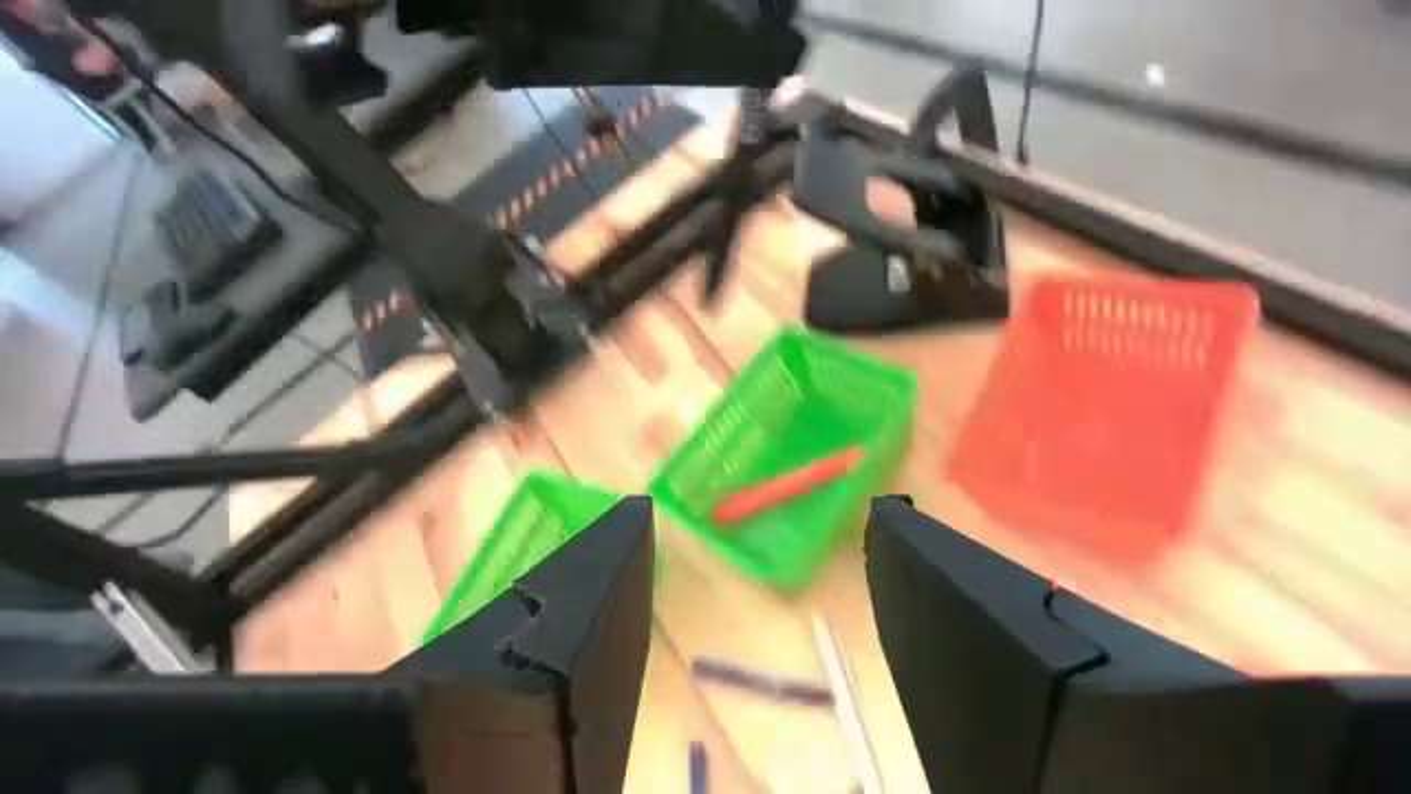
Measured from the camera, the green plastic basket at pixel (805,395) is 51 centimeters away.
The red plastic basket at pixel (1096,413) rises 5 centimeters from the table.
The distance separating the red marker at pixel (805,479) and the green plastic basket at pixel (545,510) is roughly 19 centimeters.
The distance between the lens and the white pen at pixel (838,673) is 39 centimeters.
